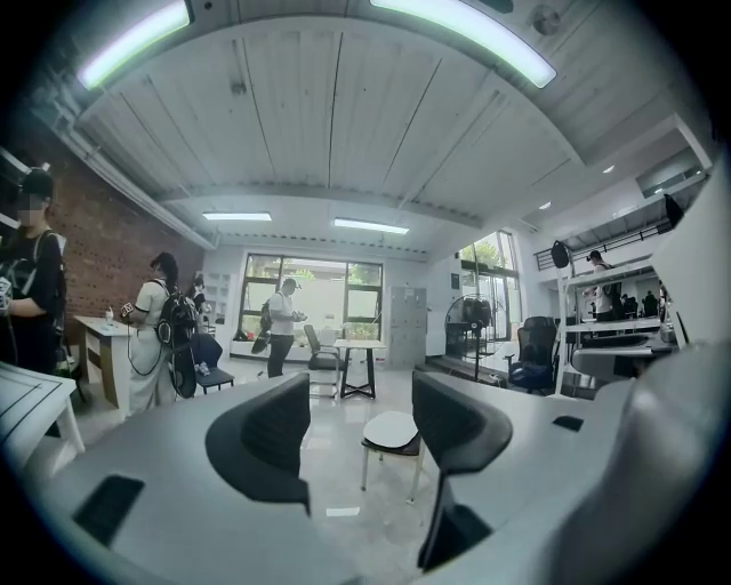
Input: What's the distance from my viewpoint to the spot at [382, 198]? Round it.
Output: about 257 cm
Input: Is the spot at [450, 368] less than 700 cm out from the lens?
Output: yes
Input: The spot at [450, 368] is how far from the spot at [315, 257]? Round it.
Output: about 420 cm
